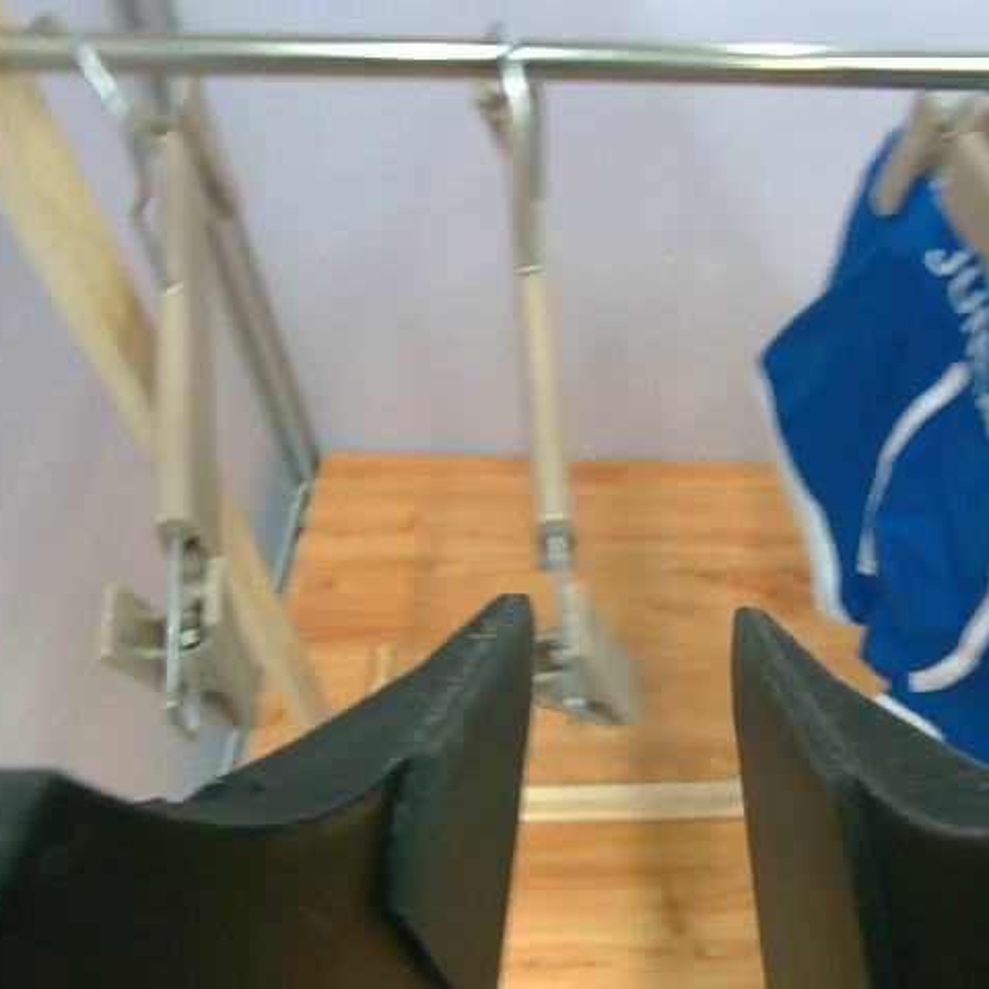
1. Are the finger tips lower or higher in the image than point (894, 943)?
higher
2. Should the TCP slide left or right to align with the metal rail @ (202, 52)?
left
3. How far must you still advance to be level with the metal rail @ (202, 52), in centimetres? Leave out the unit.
13
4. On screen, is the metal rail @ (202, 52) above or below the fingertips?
above
